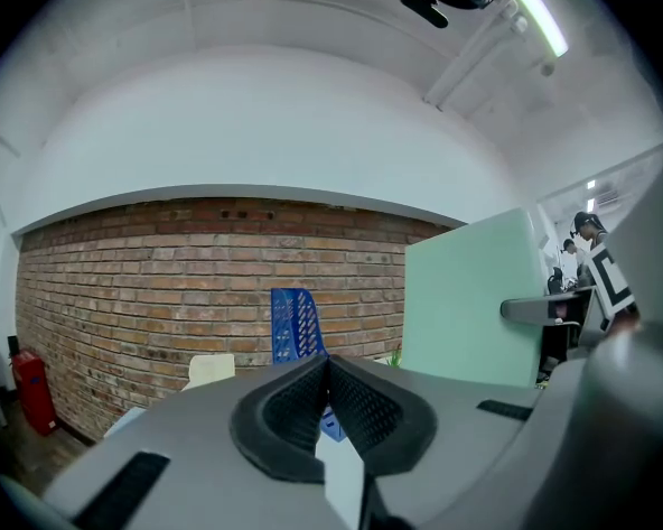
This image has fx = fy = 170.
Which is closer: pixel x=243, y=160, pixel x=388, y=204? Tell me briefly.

Looks like pixel x=243, y=160.

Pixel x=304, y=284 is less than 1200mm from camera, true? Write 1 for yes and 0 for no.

1

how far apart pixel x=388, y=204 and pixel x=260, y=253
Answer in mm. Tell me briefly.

About 589mm apart.

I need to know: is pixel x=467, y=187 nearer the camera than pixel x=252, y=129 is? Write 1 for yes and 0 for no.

0

